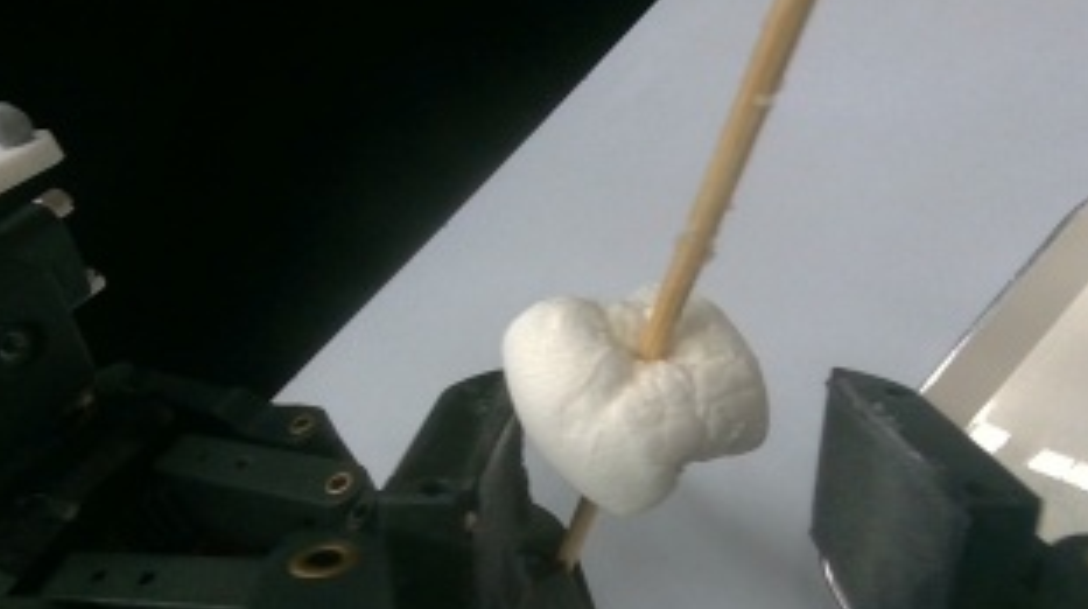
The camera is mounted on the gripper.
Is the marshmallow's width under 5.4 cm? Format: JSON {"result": true}
